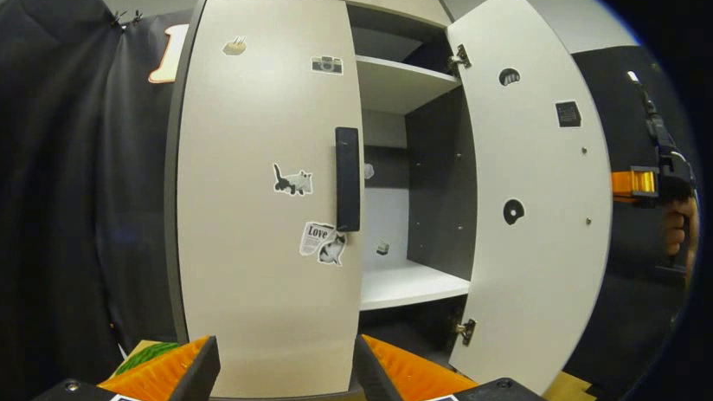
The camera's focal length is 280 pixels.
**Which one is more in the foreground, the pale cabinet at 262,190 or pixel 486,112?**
the pale cabinet at 262,190

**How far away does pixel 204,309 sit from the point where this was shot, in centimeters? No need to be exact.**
30 cm

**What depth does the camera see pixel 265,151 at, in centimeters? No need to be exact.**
33 cm

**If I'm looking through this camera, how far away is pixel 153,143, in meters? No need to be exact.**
0.60 m

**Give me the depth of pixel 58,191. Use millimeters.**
364 mm

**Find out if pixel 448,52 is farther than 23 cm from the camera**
yes

